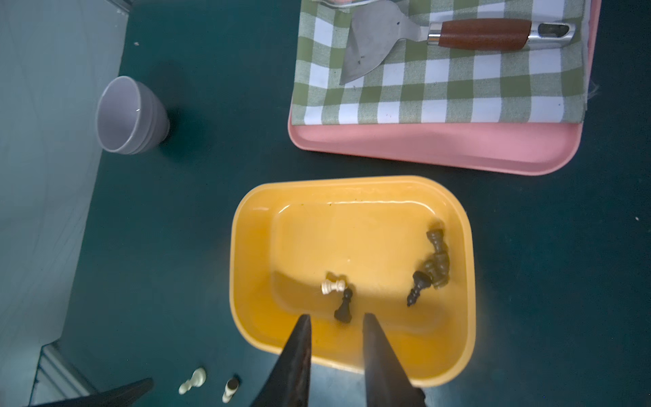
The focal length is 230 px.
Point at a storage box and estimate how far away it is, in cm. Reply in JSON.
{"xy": [243, 268], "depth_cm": 27.4}
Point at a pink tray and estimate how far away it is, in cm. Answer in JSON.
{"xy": [433, 148], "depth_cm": 25.4}
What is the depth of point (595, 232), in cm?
20.8
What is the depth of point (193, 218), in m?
0.385
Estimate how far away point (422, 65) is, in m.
0.262
